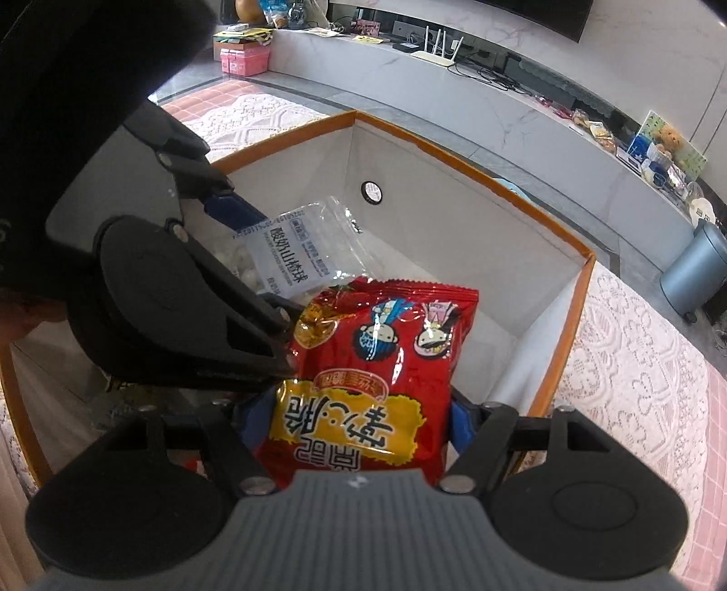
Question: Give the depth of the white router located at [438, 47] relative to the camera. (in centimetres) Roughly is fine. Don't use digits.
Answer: One hundred thirty-two centimetres

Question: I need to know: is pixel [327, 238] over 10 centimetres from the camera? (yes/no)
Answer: Yes

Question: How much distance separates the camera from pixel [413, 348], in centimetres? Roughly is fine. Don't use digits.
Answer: Thirteen centimetres

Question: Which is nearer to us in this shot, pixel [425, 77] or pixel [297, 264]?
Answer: Pixel [297, 264]

